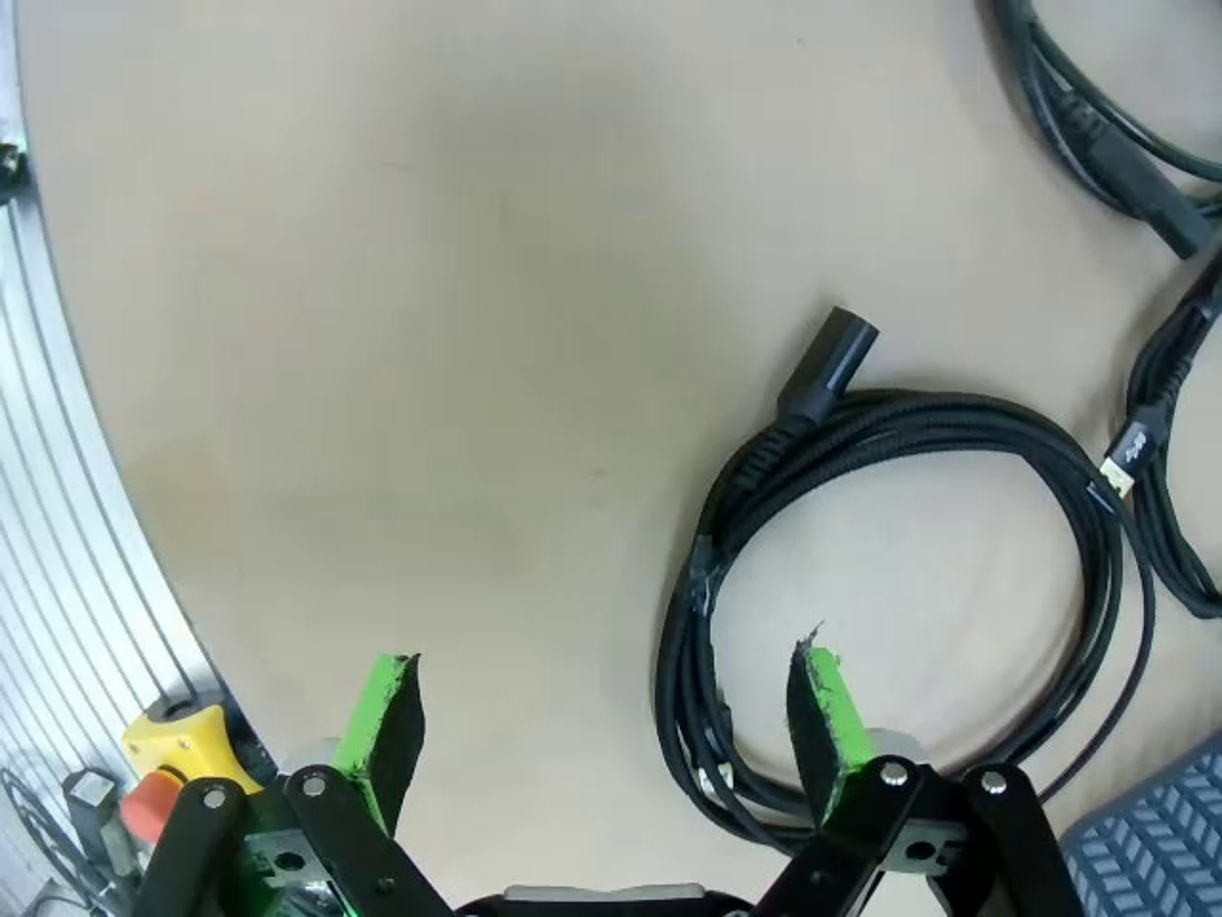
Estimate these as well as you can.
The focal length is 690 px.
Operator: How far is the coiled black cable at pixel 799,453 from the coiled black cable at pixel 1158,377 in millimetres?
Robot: 127
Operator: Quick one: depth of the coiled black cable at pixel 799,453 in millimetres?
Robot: 186
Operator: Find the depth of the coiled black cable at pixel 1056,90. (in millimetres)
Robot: 150
